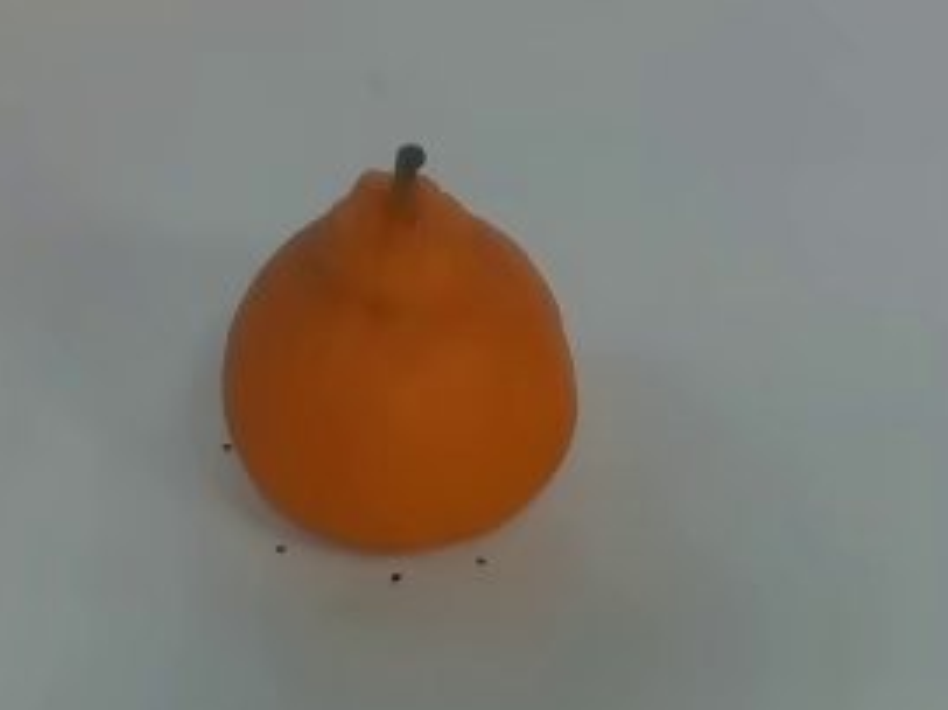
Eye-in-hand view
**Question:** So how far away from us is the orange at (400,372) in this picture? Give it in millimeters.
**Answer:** Approximately 442 mm.

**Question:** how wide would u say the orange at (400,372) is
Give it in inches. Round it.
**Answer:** 3 in wide.

